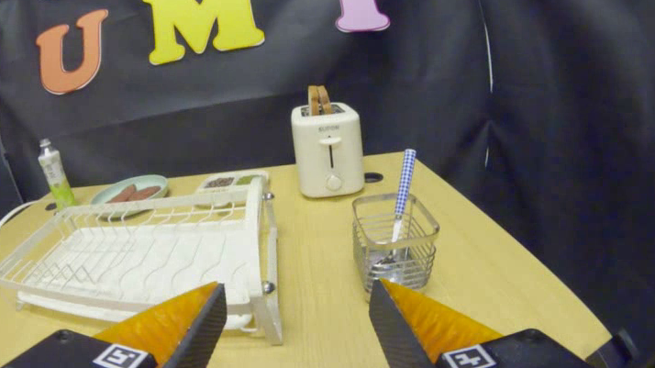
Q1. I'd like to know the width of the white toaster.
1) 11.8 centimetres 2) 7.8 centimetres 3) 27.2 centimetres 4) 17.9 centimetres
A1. 1

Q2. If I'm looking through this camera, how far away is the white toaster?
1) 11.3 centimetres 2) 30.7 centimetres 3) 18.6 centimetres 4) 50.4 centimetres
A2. 4

